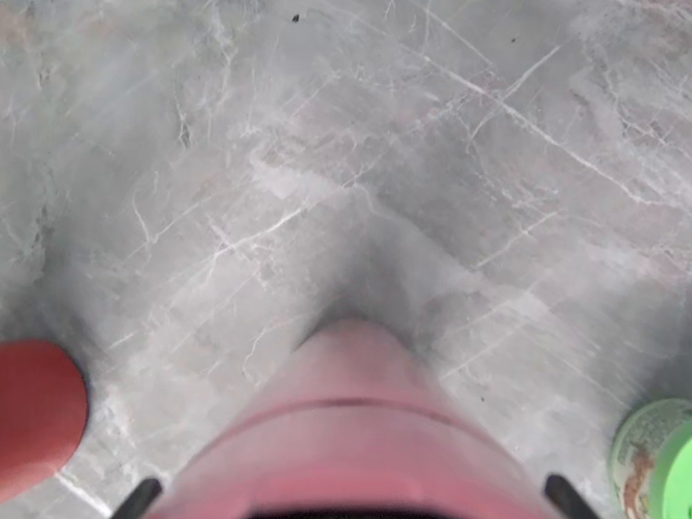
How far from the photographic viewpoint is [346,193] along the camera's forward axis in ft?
0.886

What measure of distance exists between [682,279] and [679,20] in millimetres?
125

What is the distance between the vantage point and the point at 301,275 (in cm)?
26.7

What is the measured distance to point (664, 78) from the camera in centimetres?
26.8

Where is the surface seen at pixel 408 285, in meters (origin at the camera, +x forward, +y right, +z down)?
(0.264, 0.031, 0.011)

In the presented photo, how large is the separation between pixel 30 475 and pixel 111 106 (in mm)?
171

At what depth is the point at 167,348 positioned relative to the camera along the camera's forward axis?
0.266 metres

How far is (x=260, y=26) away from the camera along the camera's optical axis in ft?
0.909

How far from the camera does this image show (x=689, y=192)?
0.264 m

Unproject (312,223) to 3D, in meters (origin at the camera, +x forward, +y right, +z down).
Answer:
(0.269, -0.017, -0.018)

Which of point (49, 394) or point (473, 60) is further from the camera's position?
point (473, 60)

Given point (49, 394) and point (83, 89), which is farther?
point (83, 89)

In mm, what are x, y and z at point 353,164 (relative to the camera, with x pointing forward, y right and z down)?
(271, 4, -47)

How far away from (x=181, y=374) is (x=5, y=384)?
75 millimetres

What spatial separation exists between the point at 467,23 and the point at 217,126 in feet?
0.467

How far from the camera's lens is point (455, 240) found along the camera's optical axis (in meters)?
0.266

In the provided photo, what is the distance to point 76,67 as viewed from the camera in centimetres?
28.1

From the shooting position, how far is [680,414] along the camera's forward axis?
227 mm

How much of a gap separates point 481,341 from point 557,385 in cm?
3.9

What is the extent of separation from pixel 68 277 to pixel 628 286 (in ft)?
0.917
